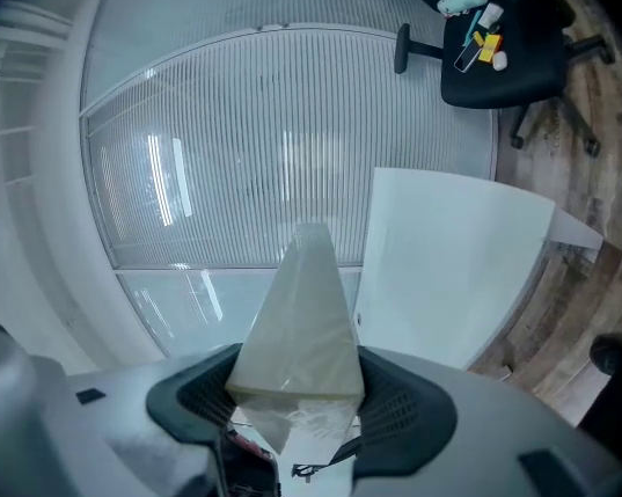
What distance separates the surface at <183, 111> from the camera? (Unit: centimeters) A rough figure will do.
52 cm

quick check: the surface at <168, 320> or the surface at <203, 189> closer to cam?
the surface at <203, 189>

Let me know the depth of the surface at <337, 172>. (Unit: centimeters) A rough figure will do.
66 cm

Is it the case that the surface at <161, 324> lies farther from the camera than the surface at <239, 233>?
yes

